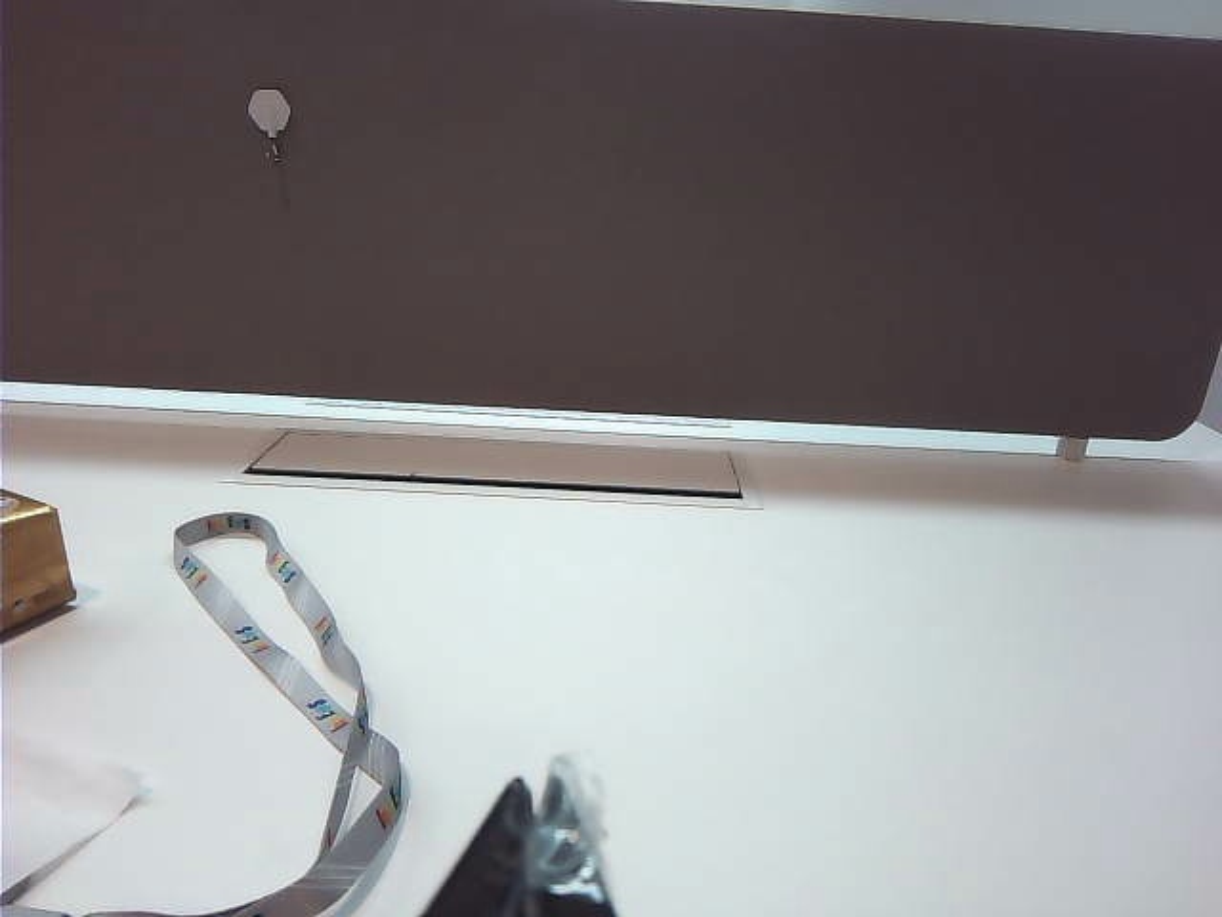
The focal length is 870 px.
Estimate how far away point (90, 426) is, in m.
0.713
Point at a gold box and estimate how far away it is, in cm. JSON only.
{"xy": [31, 535], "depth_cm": 43.6}
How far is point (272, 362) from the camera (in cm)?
73.2
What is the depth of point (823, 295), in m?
0.710
